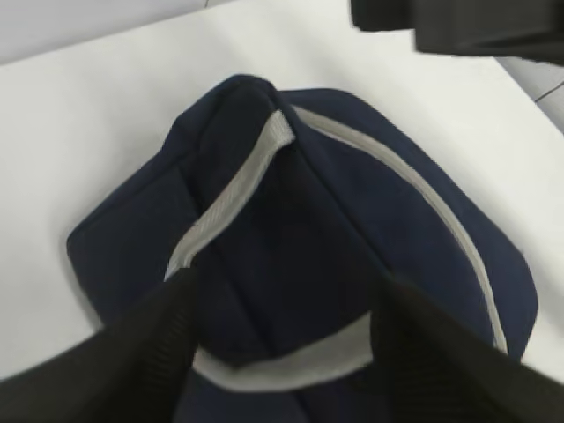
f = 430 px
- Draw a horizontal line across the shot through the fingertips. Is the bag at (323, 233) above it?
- yes
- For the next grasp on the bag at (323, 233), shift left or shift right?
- right
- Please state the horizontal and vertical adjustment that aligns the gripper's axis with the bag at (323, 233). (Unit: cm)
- right 1.8 centimetres / down 2.4 centimetres
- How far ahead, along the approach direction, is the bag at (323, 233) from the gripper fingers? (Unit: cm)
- approximately 9.7 centimetres
